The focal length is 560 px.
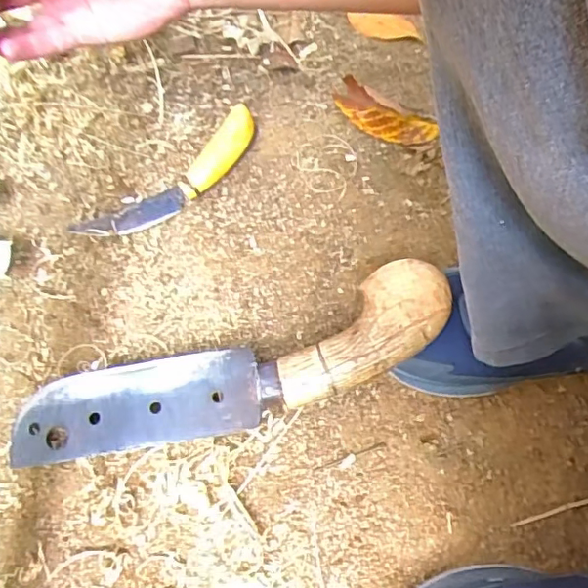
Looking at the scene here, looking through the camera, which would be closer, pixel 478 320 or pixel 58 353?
pixel 478 320

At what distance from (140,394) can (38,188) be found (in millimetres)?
259

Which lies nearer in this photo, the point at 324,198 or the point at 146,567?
the point at 146,567

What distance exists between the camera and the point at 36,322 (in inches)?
20.49

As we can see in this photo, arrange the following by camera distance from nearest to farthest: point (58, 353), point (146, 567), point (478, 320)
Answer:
point (478, 320)
point (146, 567)
point (58, 353)

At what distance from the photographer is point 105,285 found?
0.539m

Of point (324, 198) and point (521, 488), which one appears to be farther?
point (324, 198)

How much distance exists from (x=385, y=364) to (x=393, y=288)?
2.42 inches

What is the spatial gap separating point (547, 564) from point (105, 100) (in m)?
0.615

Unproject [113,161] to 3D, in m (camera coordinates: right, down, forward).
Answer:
(-0.192, -0.141, 0.595)

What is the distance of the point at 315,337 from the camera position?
514 millimetres

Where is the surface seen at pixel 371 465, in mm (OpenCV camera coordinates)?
(65, 144, 469)

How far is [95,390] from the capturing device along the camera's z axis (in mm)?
478

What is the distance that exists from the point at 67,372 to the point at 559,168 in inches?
17.49

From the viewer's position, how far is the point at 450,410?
0.499 metres

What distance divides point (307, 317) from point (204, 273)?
0.109 meters

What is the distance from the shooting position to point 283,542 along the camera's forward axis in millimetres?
442

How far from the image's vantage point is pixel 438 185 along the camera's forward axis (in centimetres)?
59.2

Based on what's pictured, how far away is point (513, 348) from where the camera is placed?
1.256ft

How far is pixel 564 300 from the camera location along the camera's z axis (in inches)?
14.59

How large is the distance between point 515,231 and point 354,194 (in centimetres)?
28.8

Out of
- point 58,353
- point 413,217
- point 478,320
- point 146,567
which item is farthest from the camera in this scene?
point 413,217

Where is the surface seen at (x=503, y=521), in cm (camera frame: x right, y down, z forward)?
(17.1, 18.6, 45.7)
